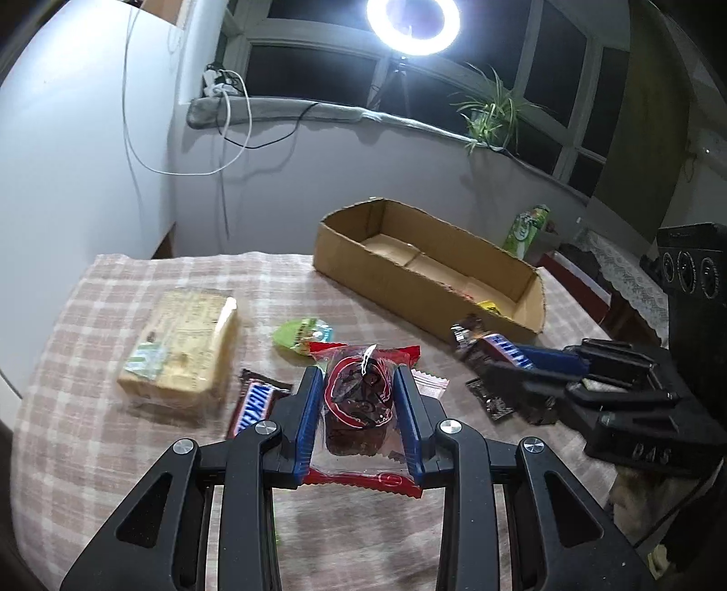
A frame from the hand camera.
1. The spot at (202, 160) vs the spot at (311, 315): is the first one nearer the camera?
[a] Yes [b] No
[b]
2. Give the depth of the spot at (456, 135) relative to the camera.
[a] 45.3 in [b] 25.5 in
[b]
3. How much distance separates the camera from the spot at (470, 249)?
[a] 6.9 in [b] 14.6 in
[b]
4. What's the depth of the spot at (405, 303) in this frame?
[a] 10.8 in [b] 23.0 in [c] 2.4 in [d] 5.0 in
[a]
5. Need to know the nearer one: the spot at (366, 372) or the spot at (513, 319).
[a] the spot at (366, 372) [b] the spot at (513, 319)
[a]
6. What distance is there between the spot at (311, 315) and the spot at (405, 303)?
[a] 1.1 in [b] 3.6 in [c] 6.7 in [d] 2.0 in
[b]
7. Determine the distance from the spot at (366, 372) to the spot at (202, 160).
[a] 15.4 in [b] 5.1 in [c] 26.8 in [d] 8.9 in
[c]
